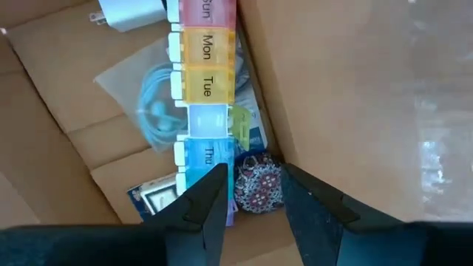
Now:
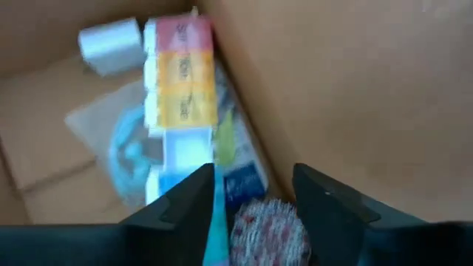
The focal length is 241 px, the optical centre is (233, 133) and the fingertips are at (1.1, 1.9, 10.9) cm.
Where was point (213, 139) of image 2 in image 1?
[230, 114]
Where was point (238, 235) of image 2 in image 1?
[241, 183]
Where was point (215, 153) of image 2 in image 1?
[230, 126]
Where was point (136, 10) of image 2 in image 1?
out of view
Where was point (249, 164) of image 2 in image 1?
[255, 127]
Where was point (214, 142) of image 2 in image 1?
[230, 117]
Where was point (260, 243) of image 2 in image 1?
[255, 190]
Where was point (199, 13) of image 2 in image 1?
out of view
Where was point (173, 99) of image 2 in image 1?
[197, 76]
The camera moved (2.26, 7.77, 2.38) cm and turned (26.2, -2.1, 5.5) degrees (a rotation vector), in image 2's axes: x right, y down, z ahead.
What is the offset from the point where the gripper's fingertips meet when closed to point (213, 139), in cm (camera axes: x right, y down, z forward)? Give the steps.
Match in image 1: (230, 114)
Lens distortion: small
Without the rotation = (230, 114) rotated by (-26.2, 2.1, -5.5) degrees = (243, 229)
Parallax in y = 229 - 139 = 90 px
Pixels from centre = 229 - 133 = 96 px
Depth = (focal length × move down - pixels from centre × move ahead) / parallax = (241 × 7.77 - 96 × 2.38) / 90 = (1872.57 - 228.48) / 90 = 1644.09 / 90 = 18.3 cm
Right of the camera = (x - centre x) × depth / focal length = (213 - 233) × 18.3 / 241 = -1.5 cm
Down from the camera = (y - centre y) × depth / focal length = (139 - 133) × 18.3 / 241 = 0.5 cm
Offset = (right, down, depth) - fingertips = (-1.5, 0.5, 18.3) - (1.1, 1.9, 10.9) = (-2.6, -1.4, 7.4) cm
If I closed now, would that point be between the fingertips? no
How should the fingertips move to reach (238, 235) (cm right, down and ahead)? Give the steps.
Match in image 1: (241, 183)
Lens distortion: small
Without the rotation = (241, 183) rotated by (-26.2, 2.1, -5.5) degrees = (265, 319)
Parallax in y = 319 - 235 = 84 px
Pixels from centre = 319 - 133 = 186 px
Depth = (focal length × move down - pixels from centre × move ahead) / parallax = (241 × 7.77 - 186 × 2.38) / 84 = (1872.57 - 442.68) / 84 = 1429.89 / 84 = 17.0 cm
Right of the camera = (x - centre x) × depth / focal length = (238 - 233) × 17.0 / 241 = 0.4 cm
Down from the camera = (y - centre y) × depth / focal length = (235 - 133) × 17.0 / 241 = 7.2 cm
Offset = (right, down, depth) - fingertips = (0.4, 7.2, 17.0) - (1.1, 1.9, 10.9) = (-0.7, 5.3, 6.1) cm
If I closed now, would that point be between the fingertips? no
